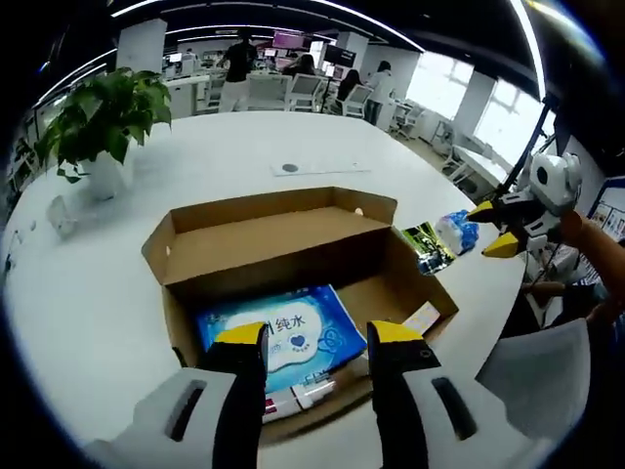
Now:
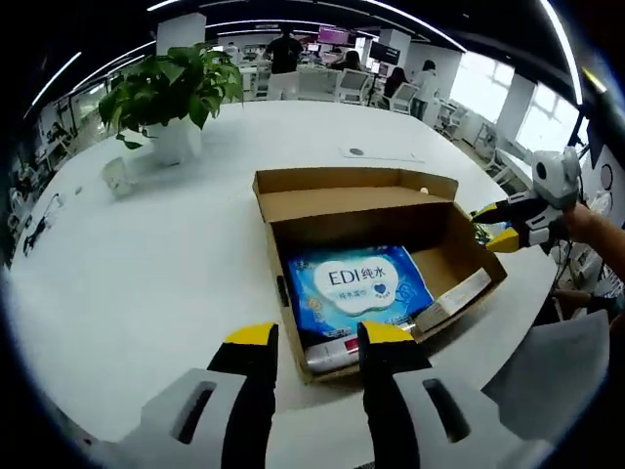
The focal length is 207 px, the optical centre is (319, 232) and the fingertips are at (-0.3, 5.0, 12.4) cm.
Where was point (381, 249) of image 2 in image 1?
[301, 292]
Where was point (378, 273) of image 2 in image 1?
[296, 322]
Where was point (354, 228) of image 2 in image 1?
[268, 274]
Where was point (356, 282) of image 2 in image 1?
[270, 336]
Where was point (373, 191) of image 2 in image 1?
[301, 218]
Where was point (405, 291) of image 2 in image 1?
[332, 339]
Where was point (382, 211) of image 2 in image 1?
[299, 253]
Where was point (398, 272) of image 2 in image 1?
[323, 317]
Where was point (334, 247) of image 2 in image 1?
[248, 296]
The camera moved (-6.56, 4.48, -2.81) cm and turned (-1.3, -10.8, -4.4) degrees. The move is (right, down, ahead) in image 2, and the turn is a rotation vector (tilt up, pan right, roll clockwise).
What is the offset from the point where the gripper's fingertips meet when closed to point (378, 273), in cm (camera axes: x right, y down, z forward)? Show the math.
Same point in image 1: (296, 322)
Lens distortion: too large to triangulate
Depth by eye ≈ 25.1 cm
Right of the camera ≈ 7.5 cm
Down from the camera ≈ 5.1 cm
Offset = (right, down, depth) − fingertips = (7.5, 5.1, 25.1) − (-0.3, 5.0, 12.4) = (7.8, 0.1, 12.7) cm
Would the fingertips close on that exact spot? no
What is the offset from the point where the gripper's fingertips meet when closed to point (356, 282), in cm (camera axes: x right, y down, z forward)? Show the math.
Same point in image 1: (270, 336)
Lens distortion: too large to triangulate
Depth by eye ≈ 23.6 cm
Right of the camera ≈ 4.5 cm
Down from the camera ≈ 5.9 cm
Offset = (right, down, depth) − fingertips = (4.5, 5.9, 23.6) − (-0.3, 5.0, 12.4) = (4.8, 0.9, 11.2) cm
Would the fingertips close on that exact spot? no
